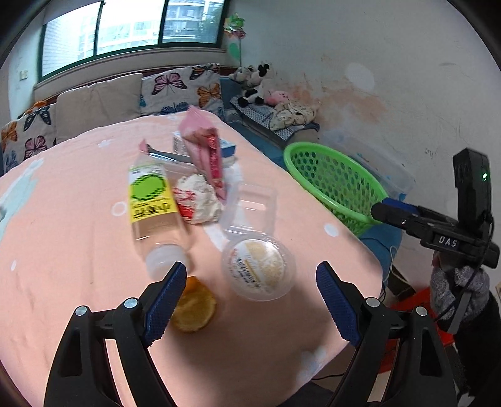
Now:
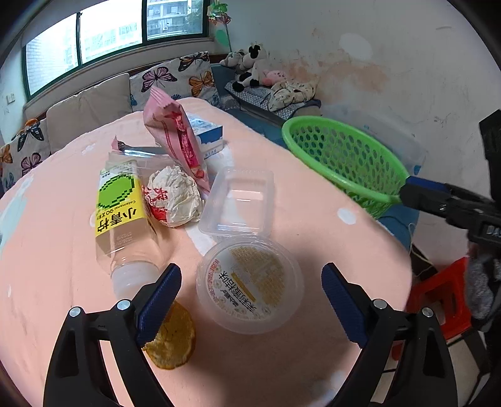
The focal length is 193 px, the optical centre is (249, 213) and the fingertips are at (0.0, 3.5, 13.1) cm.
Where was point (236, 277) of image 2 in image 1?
[248, 263]
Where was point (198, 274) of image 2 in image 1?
[222, 257]
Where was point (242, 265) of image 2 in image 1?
[252, 255]
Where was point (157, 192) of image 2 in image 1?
[187, 193]
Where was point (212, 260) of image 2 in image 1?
[231, 248]
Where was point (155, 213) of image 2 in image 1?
[181, 210]
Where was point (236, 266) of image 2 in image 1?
[248, 255]
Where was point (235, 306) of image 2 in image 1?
[247, 283]
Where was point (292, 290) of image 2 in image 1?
[286, 278]
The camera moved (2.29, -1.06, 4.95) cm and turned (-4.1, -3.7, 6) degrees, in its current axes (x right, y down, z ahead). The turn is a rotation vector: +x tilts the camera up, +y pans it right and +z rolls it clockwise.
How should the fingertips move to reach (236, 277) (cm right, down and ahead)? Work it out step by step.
Same point in image 1: (248, 263)
Lens distortion: small
Corrected for the turn = (248, 263) rotated by (4.1, 3.7, -6) degrees = (265, 248)
Shift in x = 265 − 236 = 29 px
Pixels from centre = 265 − 249 = 16 px
Depth = (focal length × move right − pixels from centre × move ahead) / shift = (193 × 2.29 − 16 × 4.95) / 29 = (441.97 − 79.2) / 29 = 362.77 / 29 = 12.5 cm
Right of the camera ≈ -0.9 cm
Down from the camera ≈ 4.4 cm
Offset = (right, down, depth) − fingertips = (-0.9, 4.4, 12.5) − (0.0, 3.5, 13.1) = (-0.9, 0.9, -0.6) cm
Would the fingertips close on that exact spot? yes
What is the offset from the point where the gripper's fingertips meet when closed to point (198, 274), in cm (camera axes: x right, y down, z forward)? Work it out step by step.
Same point in image 1: (222, 257)
Lens distortion: small
Corrected for the turn = (222, 257) rotated by (4.1, 3.7, -6) degrees = (239, 244)
Shift in x = 239 − 198 = 41 px
Pixels from centre = 239 − 249 = -10 px
Depth = (focal length × move right − pixels from centre × move ahead) / shift = (193 × 2.29 − (-10) × 4.95) / 41 = (441.97 − (-49.5)) / 41 = 491.47 / 41 = 12.0 cm
Right of the camera ≈ -3.3 cm
Down from the camera ≈ 4.0 cm
Offset = (right, down, depth) − fingertips = (-3.3, 4.0, 12.0) − (0.0, 3.5, 13.1) = (-3.3, 0.5, -1.1) cm
Would the fingertips close on that exact spot? maybe
